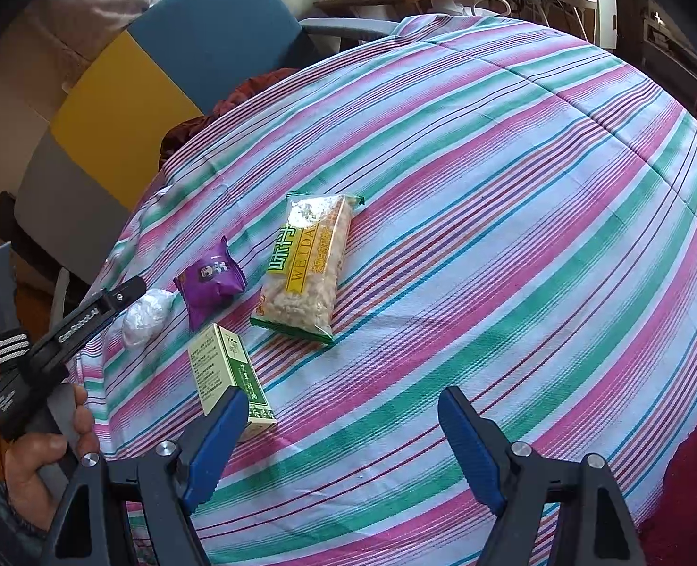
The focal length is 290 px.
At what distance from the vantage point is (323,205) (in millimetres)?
190

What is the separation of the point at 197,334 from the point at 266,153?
0.645ft

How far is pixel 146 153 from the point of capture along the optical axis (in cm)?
63.0

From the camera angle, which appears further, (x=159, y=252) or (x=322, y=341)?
(x=159, y=252)

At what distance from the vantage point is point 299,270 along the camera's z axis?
0.17m

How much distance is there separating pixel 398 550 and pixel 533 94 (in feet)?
1.22

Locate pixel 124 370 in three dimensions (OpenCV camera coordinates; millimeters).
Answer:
(-245, 90, 236)

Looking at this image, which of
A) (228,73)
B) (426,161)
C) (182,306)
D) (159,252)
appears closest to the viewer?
(426,161)

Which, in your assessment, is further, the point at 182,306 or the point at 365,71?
the point at 365,71

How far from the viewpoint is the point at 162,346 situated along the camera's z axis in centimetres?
22.6

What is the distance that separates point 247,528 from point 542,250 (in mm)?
258

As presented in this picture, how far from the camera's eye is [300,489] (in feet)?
0.44

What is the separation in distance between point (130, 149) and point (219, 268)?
76.2 cm

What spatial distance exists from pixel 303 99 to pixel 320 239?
0.24 meters

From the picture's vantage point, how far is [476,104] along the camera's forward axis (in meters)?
0.21

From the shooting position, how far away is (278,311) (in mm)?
169

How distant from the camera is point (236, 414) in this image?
0.309ft

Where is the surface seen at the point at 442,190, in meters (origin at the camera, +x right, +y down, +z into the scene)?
(0.065, -0.065, 0.186)

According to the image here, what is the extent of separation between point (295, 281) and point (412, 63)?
305 millimetres

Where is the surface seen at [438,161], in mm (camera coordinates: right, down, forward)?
(66, -91, 196)

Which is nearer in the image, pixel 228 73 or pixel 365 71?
pixel 365 71

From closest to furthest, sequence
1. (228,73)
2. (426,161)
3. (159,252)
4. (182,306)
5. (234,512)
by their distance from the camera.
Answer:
(234,512) → (426,161) → (182,306) → (159,252) → (228,73)

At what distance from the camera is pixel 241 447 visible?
0.524 ft
